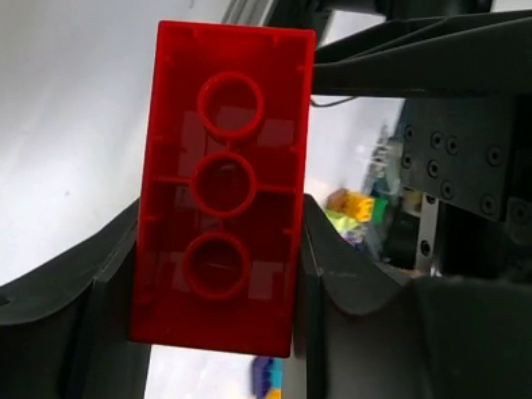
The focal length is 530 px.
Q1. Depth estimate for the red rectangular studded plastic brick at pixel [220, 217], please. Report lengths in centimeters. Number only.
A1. 10.3

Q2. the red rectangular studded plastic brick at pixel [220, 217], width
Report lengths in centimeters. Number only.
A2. 3.2

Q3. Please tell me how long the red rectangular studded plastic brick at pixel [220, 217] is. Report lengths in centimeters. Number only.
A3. 6.5

